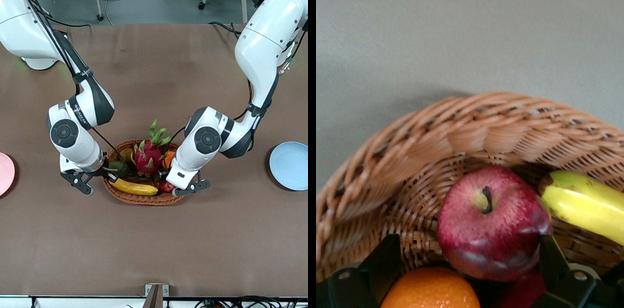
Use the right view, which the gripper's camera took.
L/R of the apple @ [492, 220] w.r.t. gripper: Right.
